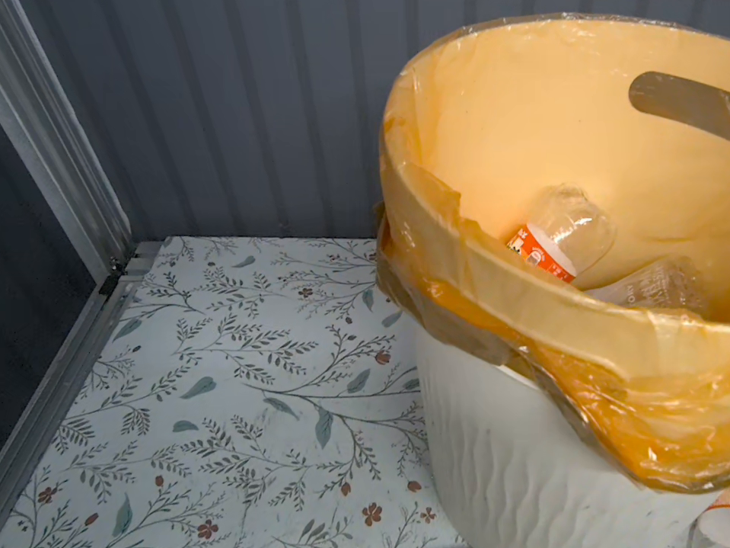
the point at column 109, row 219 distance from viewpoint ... 69.9 cm.
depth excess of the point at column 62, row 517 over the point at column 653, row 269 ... 7.4 cm.
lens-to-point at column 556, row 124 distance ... 36.1 cm.
